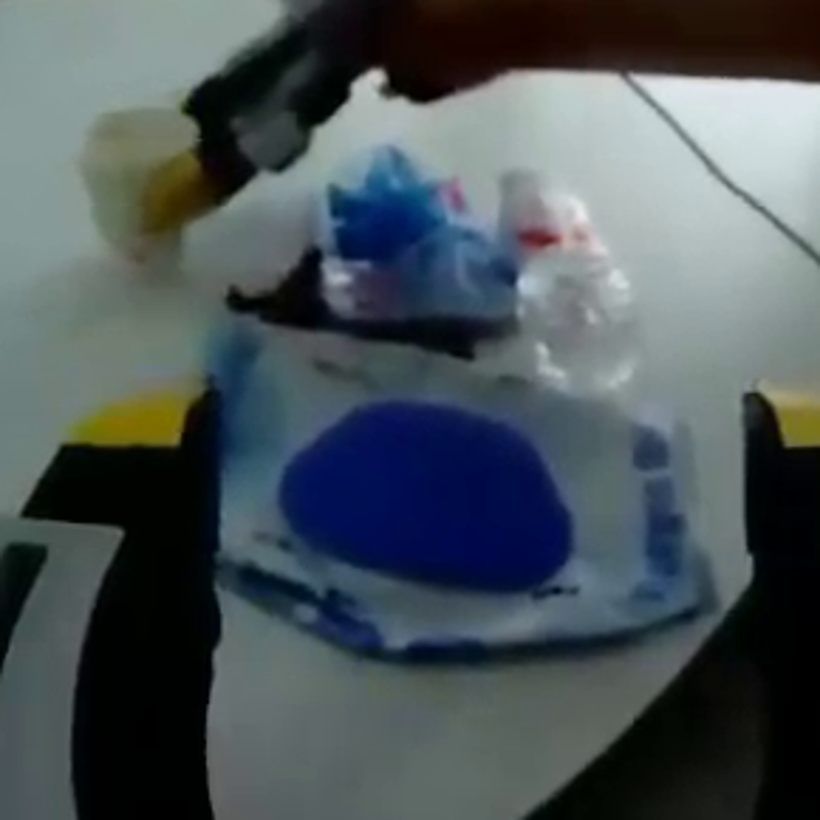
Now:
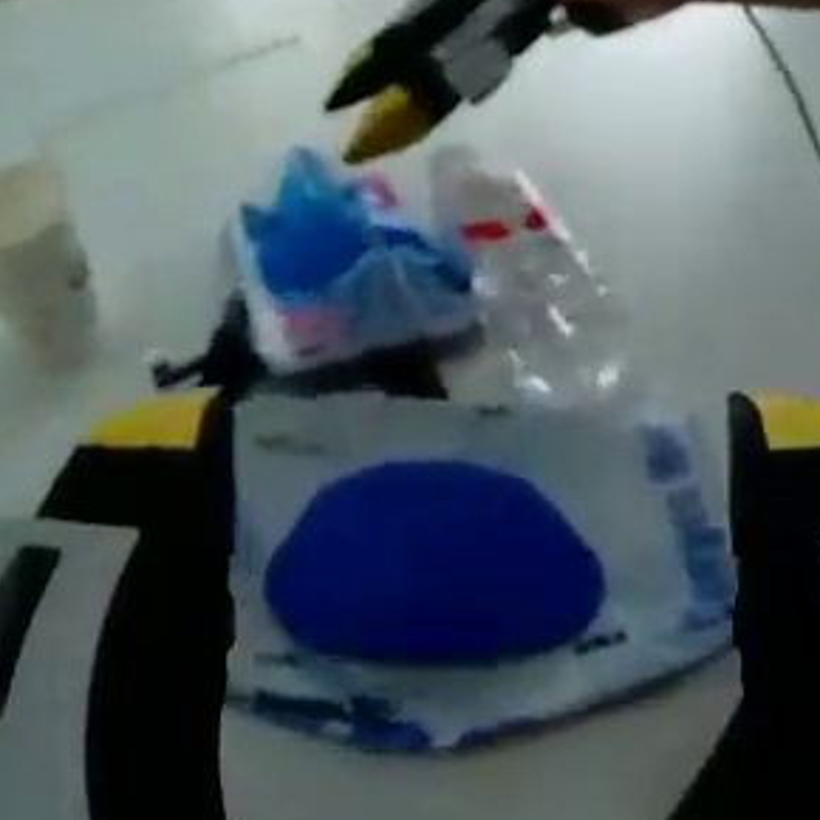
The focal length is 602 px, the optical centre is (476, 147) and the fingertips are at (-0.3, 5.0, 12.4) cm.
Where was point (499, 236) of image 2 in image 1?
[549, 244]
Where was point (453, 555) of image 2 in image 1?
[451, 489]
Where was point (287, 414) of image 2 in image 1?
[336, 348]
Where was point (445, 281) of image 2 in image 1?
[495, 274]
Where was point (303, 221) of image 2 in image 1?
[382, 207]
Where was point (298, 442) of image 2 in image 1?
[343, 369]
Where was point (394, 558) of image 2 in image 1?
[401, 480]
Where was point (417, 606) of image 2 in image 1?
[409, 525]
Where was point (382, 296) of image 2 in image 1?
[439, 277]
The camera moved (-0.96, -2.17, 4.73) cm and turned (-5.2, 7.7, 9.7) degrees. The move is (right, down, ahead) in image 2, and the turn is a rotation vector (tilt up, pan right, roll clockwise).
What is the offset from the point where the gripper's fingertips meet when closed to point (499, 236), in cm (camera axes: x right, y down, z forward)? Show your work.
Same point in image 1: (549, 244)
Lens distortion: small
Corrected for the turn = (549, 244) rotated by (5.2, -7.7, -9.7) degrees = (478, 182)
Parallax in y = 182 - 236 = -54 px
Pixels from centre = 182 - 147 = 35 px
Depth = (focal length * move down - pixels from centre * move ahead) / parallax = (602 * (-2.17) - 35 * 4.73) / (-54) = (-1306.34 - 165.55) / (-54) = -1471.89 / (-54) = 27.3 cm
Right of the camera = (x - centre x) * depth / focal length = (499 - 476) * 27.3 / 602 = 1.0 cm
Down from the camera = (y - centre y) * depth / focal length = (236 - 147) * 27.3 / 602 = 4.0 cm
Offset = (right, down, depth) - fingertips = (1.0, 4.0, 27.3) - (-0.3, 5.0, 12.4) = (1.3, -1.0, 14.9) cm
Between the fingers? no
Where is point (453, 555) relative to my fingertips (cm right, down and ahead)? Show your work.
Same point in image 1: (451, 489)
Lens distortion: too large to triangulate
Estimated depth: about 16.9 cm
Right of the camera: about -0.8 cm
Down from the camera: about 13.8 cm
Offset = (right, down, depth) - fingertips = (-0.8, 13.8, 16.9) - (-0.3, 5.0, 12.4) = (-0.5, 8.8, 4.5) cm
Between the fingers? no
